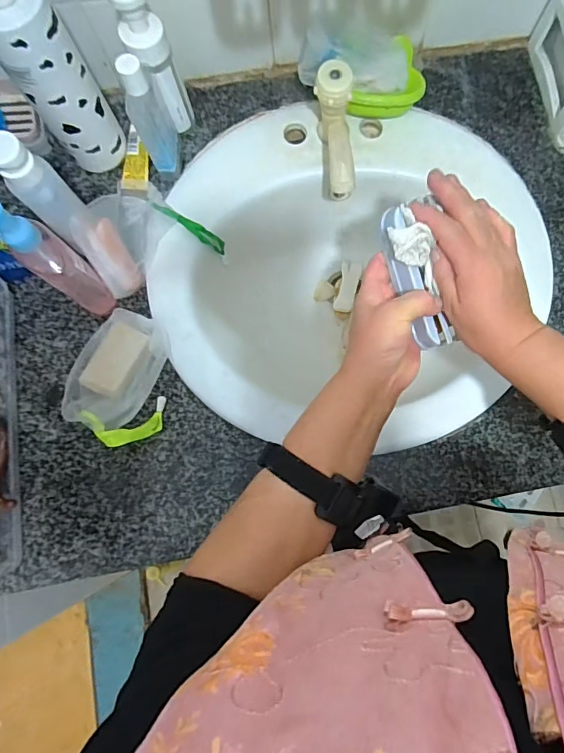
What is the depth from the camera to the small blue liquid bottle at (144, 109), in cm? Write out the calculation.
Edges: (116, 58), (178, 174)
True size across the view ≈ 14.6 cm
Size in pixels = √((178 − 116)² + (174 − 58)²) = 132 px
Focal length ≈ 460 px
Distance from the camera = focal length × true size ÷ size in pixels = 460 × 14.6 ÷ 132 = 50.9 cm
